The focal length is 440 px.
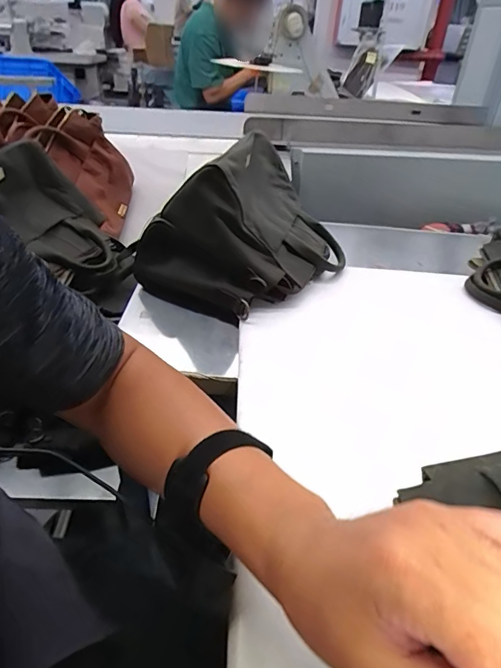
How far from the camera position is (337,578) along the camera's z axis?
0.185 meters

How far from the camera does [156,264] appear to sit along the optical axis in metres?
0.609

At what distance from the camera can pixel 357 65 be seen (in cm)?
192.2

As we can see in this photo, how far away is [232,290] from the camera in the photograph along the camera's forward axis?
575 mm

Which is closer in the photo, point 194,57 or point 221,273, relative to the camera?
point 221,273

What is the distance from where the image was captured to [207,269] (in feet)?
1.931

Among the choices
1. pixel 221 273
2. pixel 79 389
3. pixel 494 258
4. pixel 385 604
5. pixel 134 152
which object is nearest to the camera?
pixel 385 604

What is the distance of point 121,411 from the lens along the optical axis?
0.348 m

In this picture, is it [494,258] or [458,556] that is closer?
[458,556]

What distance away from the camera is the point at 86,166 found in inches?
35.91

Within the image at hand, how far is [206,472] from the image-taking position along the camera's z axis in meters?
0.283

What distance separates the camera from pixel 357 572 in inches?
6.96

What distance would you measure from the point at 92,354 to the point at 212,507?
149 mm

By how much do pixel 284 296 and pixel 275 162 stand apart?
0.272m

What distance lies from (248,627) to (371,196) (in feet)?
3.725

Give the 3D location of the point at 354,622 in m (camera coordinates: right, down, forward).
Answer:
(0.041, 0.115, 0.174)

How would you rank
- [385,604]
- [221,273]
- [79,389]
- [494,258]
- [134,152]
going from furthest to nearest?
1. [134,152]
2. [494,258]
3. [221,273]
4. [79,389]
5. [385,604]

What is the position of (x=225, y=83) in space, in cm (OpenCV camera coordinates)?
(-12.6, -125.8, 219.5)

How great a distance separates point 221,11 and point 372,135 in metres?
1.538

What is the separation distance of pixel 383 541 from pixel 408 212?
1175mm

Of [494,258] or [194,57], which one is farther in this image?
[194,57]

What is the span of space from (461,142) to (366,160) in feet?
0.866

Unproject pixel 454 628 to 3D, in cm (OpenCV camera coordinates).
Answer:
(7.0, 10.1, 15.0)
